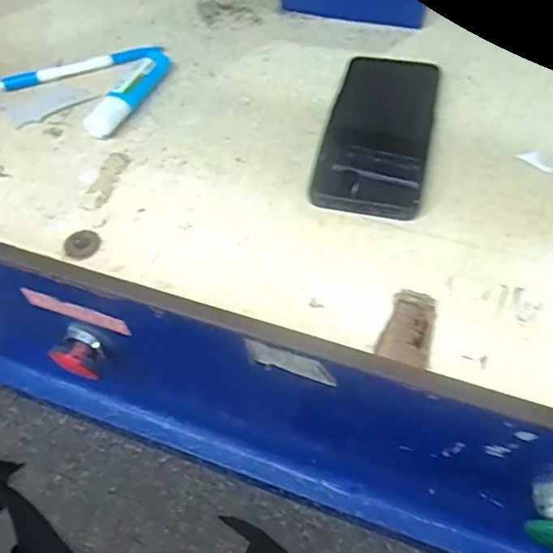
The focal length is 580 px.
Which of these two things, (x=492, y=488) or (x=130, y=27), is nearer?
(x=492, y=488)

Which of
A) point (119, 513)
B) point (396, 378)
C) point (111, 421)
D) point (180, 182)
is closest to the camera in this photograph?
point (396, 378)

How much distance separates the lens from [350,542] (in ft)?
1.75

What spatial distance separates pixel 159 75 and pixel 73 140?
3.64 inches

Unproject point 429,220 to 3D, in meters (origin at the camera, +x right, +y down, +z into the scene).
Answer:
(0.101, -0.037, 0.381)

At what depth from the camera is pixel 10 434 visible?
1.999 feet

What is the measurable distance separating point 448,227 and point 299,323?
0.12m

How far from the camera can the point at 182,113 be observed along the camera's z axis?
46.4 centimetres

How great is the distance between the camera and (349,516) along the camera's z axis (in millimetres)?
456

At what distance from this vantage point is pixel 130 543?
54.2cm

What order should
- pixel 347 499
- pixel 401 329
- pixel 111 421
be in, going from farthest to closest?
pixel 111 421 > pixel 347 499 > pixel 401 329

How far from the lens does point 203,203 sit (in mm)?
401

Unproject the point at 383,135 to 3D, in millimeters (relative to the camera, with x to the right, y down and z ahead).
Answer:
(78, -103, 422)

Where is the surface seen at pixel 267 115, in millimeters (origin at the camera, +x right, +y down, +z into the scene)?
(-7, -127, 454)

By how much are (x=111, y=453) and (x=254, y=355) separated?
32.7 centimetres

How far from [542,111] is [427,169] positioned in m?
0.11

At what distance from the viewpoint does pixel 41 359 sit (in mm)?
518

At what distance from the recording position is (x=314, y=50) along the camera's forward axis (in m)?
0.50

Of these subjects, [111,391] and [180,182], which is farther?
[111,391]

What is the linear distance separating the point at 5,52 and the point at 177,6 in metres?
0.17

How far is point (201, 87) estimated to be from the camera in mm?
481

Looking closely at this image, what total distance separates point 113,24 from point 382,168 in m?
0.32

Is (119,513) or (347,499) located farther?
(119,513)
